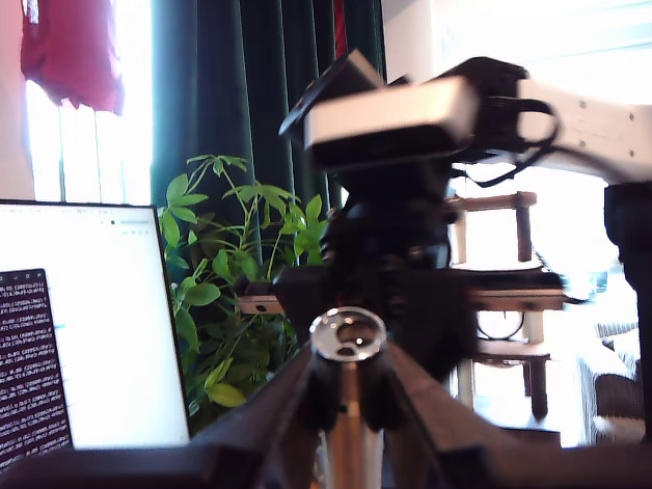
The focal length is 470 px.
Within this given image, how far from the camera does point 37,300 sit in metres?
0.464

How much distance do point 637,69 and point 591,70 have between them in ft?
0.692

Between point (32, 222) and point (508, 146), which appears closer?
point (508, 146)

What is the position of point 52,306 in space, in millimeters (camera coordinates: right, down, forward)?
(-272, 62, 476)

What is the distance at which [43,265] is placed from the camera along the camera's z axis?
0.475m

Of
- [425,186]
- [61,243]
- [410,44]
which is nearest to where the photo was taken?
[425,186]

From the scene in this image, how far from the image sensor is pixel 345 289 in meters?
0.257

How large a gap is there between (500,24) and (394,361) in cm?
265.8

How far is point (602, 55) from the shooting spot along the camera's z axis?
2297mm

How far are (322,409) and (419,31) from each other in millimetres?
2433

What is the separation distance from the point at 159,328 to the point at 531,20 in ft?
8.116

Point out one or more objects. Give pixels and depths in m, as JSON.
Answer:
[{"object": "metallic laser pointer", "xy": [349, 337], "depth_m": 0.103}]

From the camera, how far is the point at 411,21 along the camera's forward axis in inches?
89.49

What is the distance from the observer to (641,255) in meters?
0.433

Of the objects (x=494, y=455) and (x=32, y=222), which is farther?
(x=32, y=222)

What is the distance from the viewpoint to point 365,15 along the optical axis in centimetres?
208.6

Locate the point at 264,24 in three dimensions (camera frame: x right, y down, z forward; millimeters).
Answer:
(-214, -765, 1662)

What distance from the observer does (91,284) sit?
1.704ft
